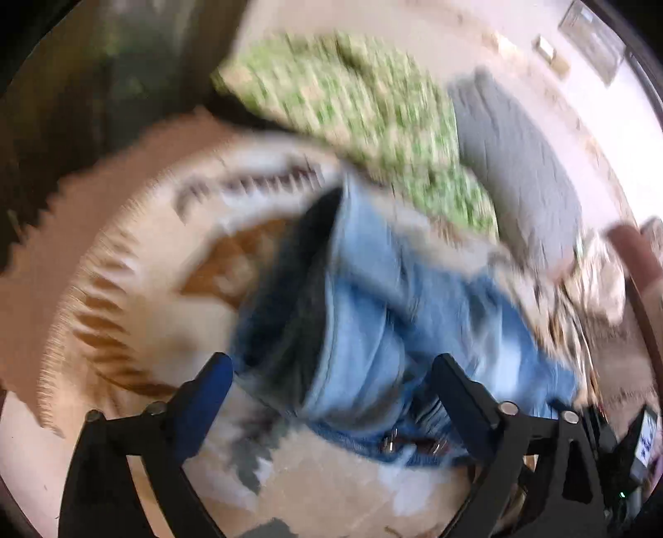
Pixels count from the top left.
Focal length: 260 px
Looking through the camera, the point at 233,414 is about 15.7cm away.
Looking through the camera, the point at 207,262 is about 21.0cm away.
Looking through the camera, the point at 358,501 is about 14.7cm away.
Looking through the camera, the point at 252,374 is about 16.2cm away.
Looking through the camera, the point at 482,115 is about 44.7cm away.
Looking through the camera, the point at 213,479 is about 12.5cm away.
